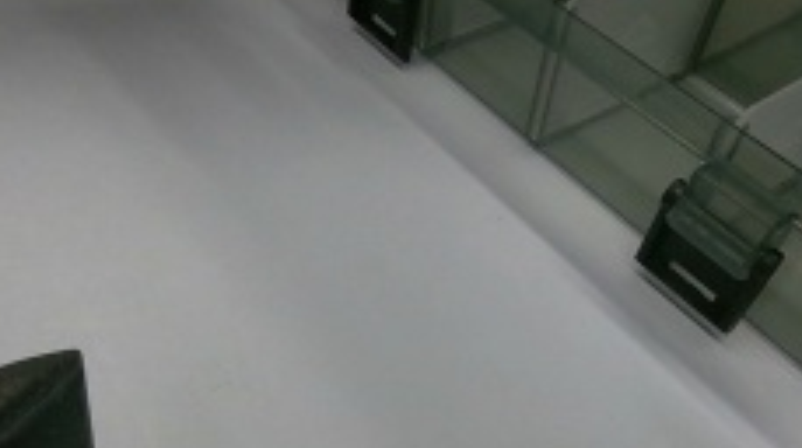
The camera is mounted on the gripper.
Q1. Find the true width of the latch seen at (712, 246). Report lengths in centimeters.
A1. Looks like 2.6 cm.

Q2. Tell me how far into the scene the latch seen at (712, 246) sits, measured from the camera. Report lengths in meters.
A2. About 0.155 m.

